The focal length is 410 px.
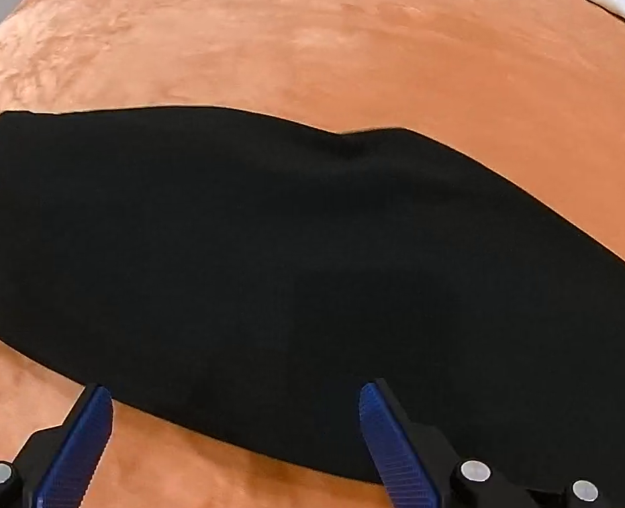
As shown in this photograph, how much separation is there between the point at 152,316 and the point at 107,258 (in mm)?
47

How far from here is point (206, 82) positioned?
354mm

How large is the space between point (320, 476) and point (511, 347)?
0.136m

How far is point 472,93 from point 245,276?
0.325m

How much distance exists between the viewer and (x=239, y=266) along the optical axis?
9.26 inches

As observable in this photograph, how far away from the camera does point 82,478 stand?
0.258 ft

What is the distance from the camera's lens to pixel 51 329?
0.671 feet

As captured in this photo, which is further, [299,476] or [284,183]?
[284,183]

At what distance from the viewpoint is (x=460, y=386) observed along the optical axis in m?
0.218

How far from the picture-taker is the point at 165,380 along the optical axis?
20.2 centimetres

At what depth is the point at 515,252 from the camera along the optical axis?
0.881 ft

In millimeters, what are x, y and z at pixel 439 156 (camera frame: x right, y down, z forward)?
(95, -72, 297)

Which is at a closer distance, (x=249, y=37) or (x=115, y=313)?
(x=115, y=313)

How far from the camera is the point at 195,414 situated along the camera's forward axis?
19.7cm

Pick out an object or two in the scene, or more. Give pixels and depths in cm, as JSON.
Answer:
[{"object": "orange blanket", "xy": [303, 33], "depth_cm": 41.0}]

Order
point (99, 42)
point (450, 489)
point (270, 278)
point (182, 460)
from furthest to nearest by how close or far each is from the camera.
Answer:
point (99, 42) > point (270, 278) > point (182, 460) > point (450, 489)

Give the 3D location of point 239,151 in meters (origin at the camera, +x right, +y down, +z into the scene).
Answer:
(-0.047, -0.068, 0.271)

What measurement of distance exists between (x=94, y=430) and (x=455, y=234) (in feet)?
0.780
